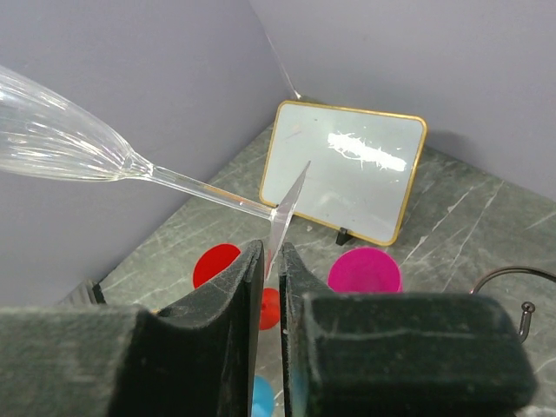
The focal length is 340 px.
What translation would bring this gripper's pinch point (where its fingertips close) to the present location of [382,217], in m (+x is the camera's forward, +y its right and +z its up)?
(0.409, 0.164, -0.002)

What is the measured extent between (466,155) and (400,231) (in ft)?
0.586

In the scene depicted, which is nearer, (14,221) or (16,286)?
(14,221)

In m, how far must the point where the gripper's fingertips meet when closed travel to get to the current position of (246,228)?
0.586

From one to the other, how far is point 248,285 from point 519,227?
1.822ft

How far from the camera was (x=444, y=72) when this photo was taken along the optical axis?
498mm

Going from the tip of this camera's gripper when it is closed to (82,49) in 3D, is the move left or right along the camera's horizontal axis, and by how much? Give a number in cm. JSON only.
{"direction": "left", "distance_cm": 36.5}

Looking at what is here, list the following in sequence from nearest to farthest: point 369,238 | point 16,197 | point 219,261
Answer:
1. point 219,261
2. point 369,238
3. point 16,197

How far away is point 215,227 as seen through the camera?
76.8 cm

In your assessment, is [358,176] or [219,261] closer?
[219,261]

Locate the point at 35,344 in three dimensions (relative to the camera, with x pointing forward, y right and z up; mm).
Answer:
(32, -23, -13)

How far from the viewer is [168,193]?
857 millimetres

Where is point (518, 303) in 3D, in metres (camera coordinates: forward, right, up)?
(0.458, 0.317, -0.132)

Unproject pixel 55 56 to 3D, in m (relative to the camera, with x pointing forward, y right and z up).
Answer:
(0.596, -0.405, 0.263)

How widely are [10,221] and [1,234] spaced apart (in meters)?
0.031

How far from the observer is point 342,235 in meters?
0.586

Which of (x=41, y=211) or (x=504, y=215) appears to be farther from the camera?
(x=41, y=211)

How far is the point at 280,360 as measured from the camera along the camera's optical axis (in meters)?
0.545

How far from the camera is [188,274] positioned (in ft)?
2.370

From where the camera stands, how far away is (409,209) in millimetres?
602

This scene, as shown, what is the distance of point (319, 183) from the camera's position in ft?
2.074

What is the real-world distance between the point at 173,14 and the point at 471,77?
0.559 metres

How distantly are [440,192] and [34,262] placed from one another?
33.52 inches

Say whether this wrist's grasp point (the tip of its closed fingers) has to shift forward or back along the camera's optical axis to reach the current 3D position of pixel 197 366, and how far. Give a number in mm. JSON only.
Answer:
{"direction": "back", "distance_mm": 107}

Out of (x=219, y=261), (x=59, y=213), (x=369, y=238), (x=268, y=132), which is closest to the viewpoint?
(x=219, y=261)

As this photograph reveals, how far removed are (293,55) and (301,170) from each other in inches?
12.49

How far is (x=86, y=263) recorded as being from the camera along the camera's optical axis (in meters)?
0.818
